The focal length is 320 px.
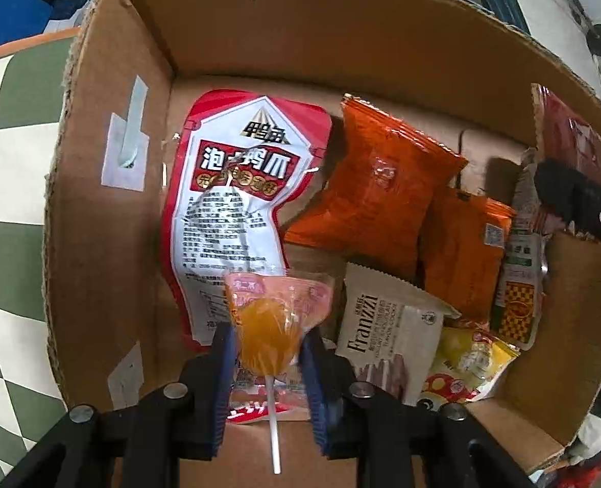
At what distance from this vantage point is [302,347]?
109 millimetres

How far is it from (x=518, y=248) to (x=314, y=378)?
19.5 cm

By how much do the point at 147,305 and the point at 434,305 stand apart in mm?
163

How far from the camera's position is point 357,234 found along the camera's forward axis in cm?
16.0

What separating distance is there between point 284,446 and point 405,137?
203 mm

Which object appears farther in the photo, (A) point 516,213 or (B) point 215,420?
(A) point 516,213

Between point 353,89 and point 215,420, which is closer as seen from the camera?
point 215,420

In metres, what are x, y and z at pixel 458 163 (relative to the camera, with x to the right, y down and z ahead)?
(0.094, -0.047, 0.164)

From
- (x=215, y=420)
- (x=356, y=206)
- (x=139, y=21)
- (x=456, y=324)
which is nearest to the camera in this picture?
(x=215, y=420)

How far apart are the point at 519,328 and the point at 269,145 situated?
0.719 ft

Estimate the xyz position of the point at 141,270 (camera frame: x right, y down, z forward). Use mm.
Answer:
(-84, 14, 151)

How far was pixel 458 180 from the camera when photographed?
203 mm

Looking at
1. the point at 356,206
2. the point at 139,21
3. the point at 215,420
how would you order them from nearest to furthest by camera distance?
the point at 215,420 → the point at 139,21 → the point at 356,206

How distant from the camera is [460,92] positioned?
0.156 metres

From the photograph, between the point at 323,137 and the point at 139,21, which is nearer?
the point at 139,21

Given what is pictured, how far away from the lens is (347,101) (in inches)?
6.20

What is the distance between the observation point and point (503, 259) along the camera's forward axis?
207 mm

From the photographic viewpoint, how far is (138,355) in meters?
0.149

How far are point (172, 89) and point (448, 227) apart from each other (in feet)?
0.618

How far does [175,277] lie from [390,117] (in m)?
0.147

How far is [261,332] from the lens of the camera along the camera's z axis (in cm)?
10.8

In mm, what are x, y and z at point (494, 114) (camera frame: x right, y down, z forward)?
(137, -89, 174)

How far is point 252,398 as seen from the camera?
172 mm
